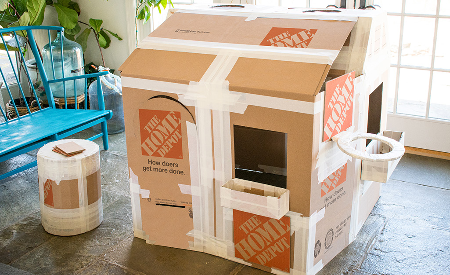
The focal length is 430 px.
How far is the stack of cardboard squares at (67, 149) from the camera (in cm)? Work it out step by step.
Edge pixels: (52, 149), (85, 149)
Physical size ≈ 16.0 cm
Size in the image = 85 - 52 = 33 px
Depth = focal length · physical size / size in the image = 430 · 16.0 / 33 = 208.5 cm
